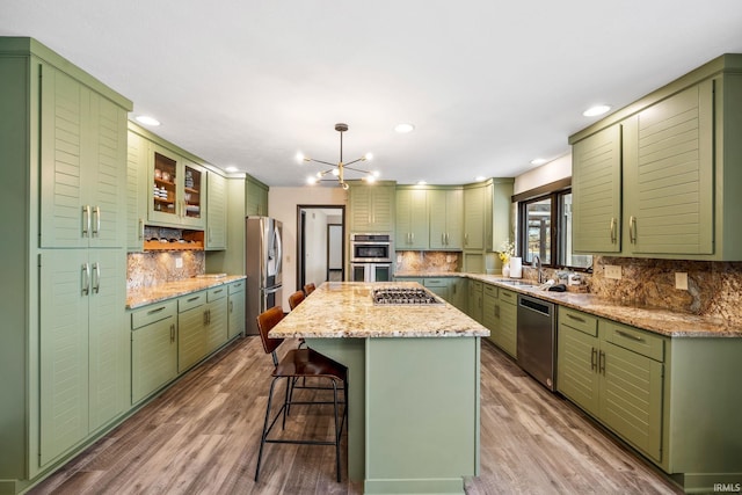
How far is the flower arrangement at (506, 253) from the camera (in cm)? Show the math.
Endpoints: (514, 241), (502, 262)
Physical span: about 36.8 cm
Span in pixels = sqrt((514 - 502)^2 + (262 - 241)^2) = 24 px
Focal length: about 330 px
Distance from the camera = focal length * physical span / span in pixels = 330 * 36.8 / 24 = 506.0 cm
